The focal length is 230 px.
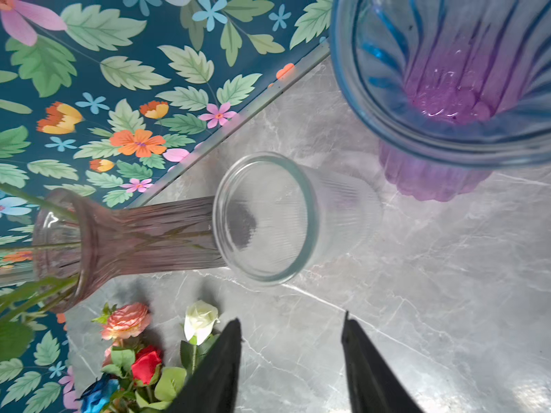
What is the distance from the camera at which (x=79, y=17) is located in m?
0.23

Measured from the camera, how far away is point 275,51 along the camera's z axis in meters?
0.33

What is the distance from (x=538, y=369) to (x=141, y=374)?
21.41 inches

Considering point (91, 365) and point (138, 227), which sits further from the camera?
point (91, 365)

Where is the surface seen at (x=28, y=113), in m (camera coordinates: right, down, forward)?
(-0.299, -0.106, 0.299)

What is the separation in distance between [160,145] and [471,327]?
1.642 feet

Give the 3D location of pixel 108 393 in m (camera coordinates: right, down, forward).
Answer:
(-0.287, 0.301, 0.430)

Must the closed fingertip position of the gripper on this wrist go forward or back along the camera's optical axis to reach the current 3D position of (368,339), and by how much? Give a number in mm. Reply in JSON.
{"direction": "back", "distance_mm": 17}

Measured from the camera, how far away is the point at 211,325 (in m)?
0.38

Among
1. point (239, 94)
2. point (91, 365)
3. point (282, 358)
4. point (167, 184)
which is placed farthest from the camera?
point (91, 365)

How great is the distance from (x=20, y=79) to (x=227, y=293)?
35.0 cm

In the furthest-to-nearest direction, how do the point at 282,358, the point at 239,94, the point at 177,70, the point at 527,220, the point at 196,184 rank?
the point at 196,184, the point at 239,94, the point at 282,358, the point at 177,70, the point at 527,220

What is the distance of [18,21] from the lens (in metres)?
0.22

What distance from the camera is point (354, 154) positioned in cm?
29.4

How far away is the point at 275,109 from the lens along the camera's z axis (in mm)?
356

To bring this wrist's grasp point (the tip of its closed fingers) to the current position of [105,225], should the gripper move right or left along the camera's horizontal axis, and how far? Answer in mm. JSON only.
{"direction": "left", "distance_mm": 154}

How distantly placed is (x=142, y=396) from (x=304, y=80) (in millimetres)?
559

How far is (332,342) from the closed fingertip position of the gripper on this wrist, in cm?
24.9

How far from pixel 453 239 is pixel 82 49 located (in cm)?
43.8

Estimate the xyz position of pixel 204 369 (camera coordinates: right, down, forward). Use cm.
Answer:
(-2.0, 4.3, 6.9)

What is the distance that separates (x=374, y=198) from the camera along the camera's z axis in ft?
0.91

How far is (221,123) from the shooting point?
0.42m

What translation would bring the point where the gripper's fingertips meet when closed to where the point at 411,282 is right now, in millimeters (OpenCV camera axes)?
(151, 33, 163)

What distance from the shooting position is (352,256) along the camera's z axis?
0.957 feet

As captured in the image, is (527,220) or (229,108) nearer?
(527,220)

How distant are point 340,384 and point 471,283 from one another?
0.636ft

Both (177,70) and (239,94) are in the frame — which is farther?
(239,94)
